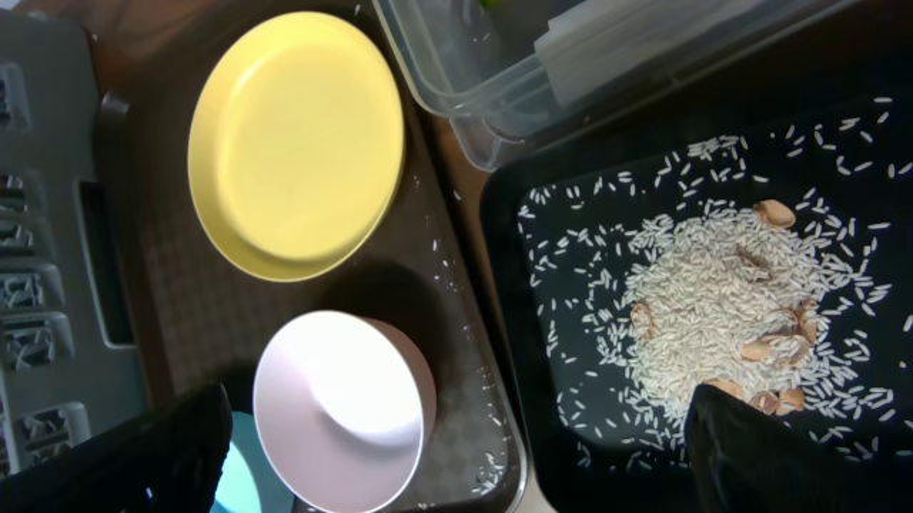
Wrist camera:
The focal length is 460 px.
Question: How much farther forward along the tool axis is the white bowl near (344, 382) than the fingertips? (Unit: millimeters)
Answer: It's 177 mm.

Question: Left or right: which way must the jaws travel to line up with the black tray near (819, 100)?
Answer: right

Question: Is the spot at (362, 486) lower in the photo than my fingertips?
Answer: Yes.

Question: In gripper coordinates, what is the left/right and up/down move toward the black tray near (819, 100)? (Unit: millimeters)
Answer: To center the black tray near (819, 100) on the tool axis, the gripper moves 172 mm right and 48 mm up.

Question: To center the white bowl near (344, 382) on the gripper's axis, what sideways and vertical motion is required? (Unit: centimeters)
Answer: Move the gripper 7.4 cm left and 13.8 cm down.

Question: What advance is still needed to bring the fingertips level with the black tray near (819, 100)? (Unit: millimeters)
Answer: Roughly 156 mm.

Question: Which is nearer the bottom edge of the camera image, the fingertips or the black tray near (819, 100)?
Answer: The fingertips are closer to the bottom edge than the black tray near (819, 100).

